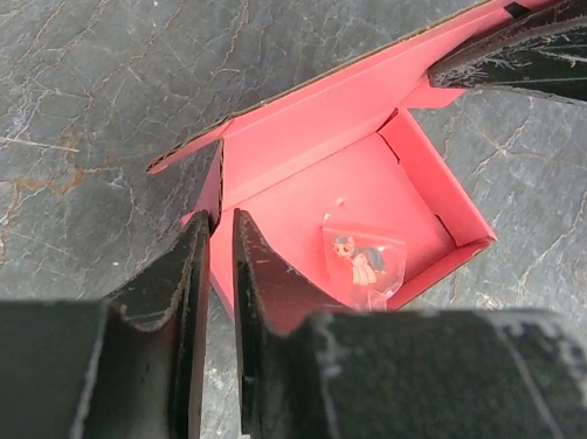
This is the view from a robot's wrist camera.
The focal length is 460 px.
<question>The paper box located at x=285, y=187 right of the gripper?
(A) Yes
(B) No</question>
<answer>A</answer>
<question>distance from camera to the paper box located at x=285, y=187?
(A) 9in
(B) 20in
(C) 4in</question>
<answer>A</answer>
